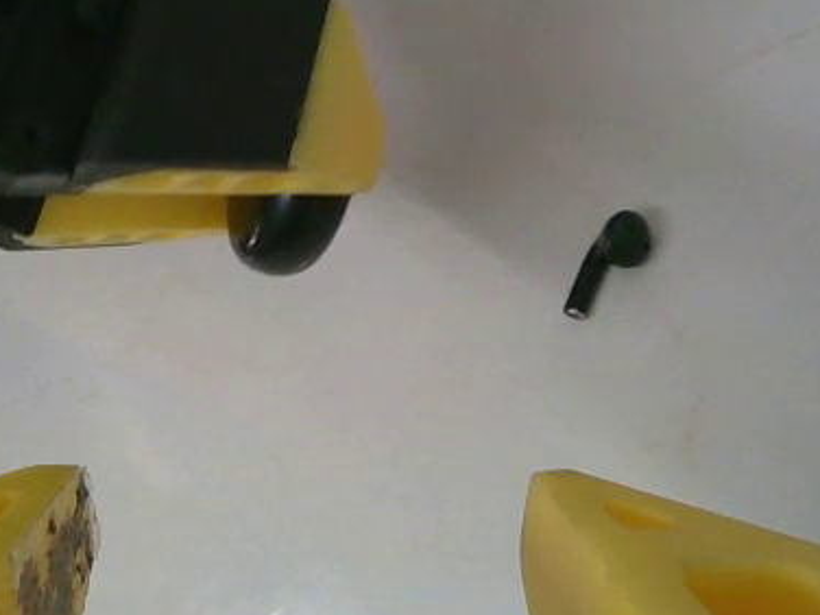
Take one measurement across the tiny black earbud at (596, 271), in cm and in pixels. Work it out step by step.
Real size ~ 3.0 cm
Endpoints: (566, 302), (646, 222)
Apparent size = sqrt((646 - 566)**2 + (302 - 222)**2) = 113 px
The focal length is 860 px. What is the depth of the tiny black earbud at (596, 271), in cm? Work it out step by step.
Depth = focal length * real size / apparent size = 860 * 3.0 / 113 = 22.8 cm
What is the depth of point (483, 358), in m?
0.245
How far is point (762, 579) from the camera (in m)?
0.070
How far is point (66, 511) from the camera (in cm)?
8.6
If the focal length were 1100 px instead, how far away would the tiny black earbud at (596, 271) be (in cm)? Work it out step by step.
Depth = focal length * real size / apparent size = 1100 * 3.0 / 113 = 29.2 cm
